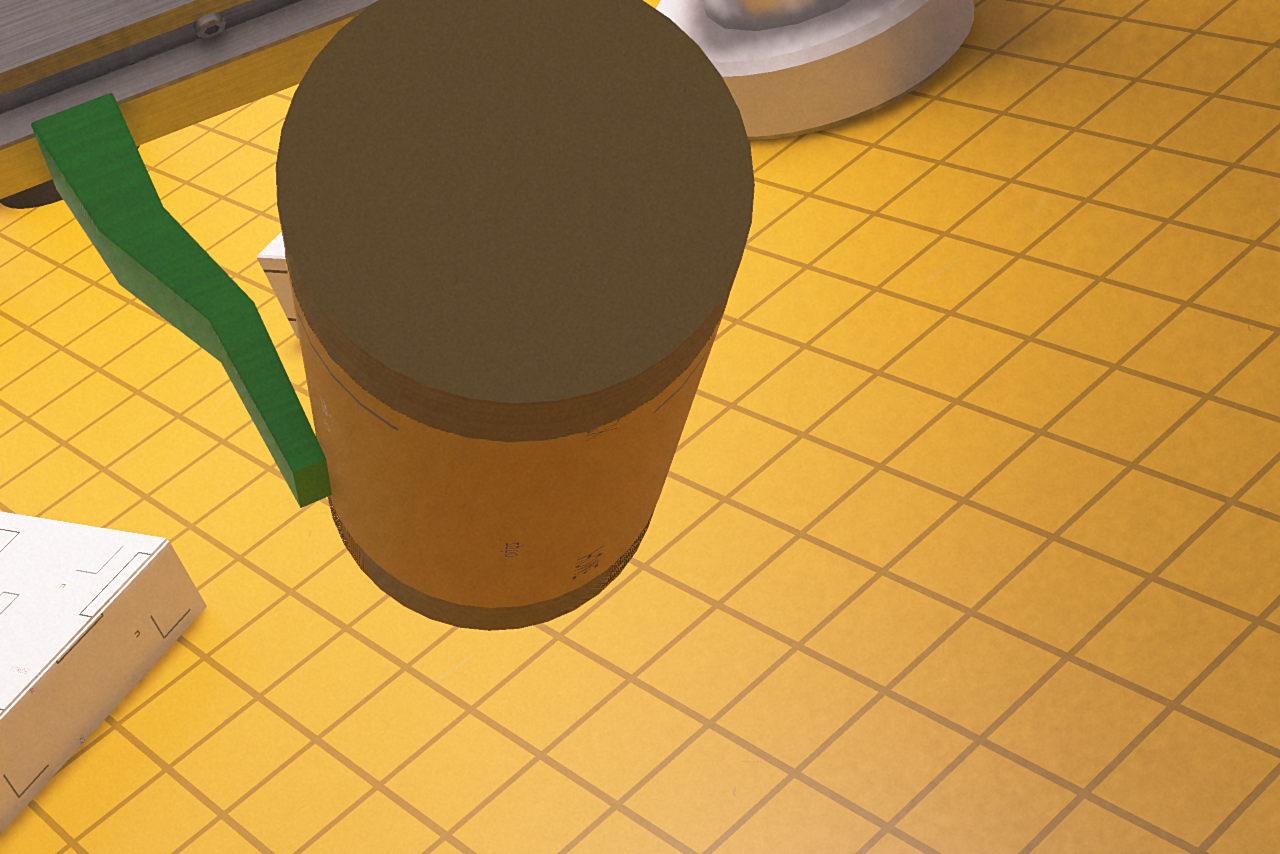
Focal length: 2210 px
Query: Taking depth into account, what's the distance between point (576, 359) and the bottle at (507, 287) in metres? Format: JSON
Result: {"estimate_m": 0.012}
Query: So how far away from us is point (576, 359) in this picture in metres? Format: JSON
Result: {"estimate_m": 0.257}
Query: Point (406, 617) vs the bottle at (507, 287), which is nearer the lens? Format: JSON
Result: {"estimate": "bottle at (507, 287)"}
